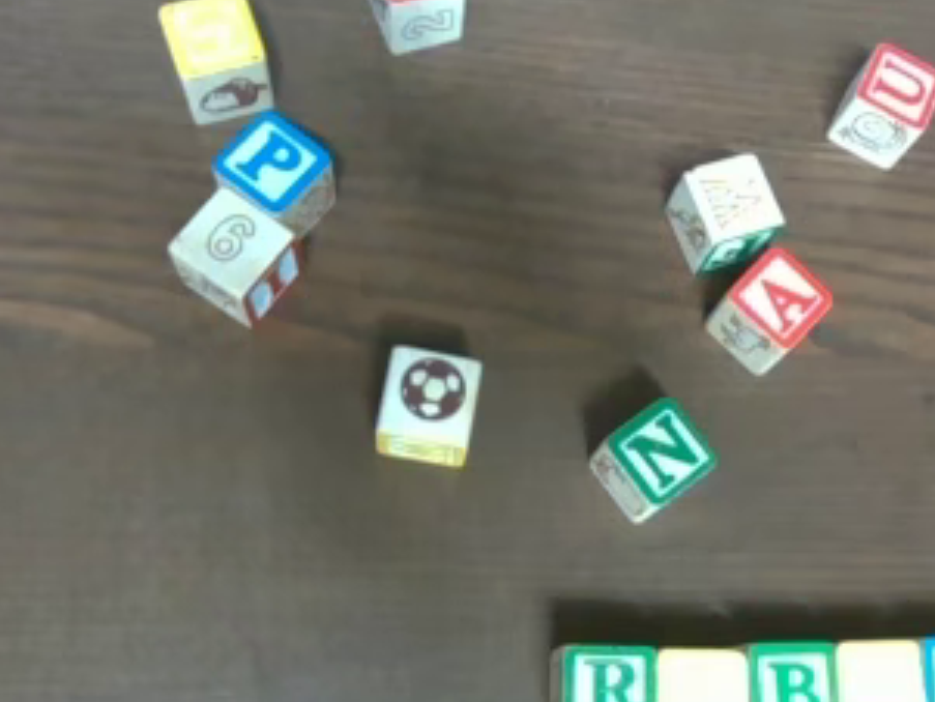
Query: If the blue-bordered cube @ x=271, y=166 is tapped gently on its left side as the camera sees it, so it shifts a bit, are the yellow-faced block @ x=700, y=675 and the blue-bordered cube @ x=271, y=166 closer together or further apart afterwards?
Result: Closer together.
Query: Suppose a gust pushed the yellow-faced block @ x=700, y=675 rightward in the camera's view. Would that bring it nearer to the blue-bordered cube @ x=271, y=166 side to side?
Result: No.
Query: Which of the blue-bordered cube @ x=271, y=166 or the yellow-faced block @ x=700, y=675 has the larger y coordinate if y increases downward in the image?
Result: The yellow-faced block.
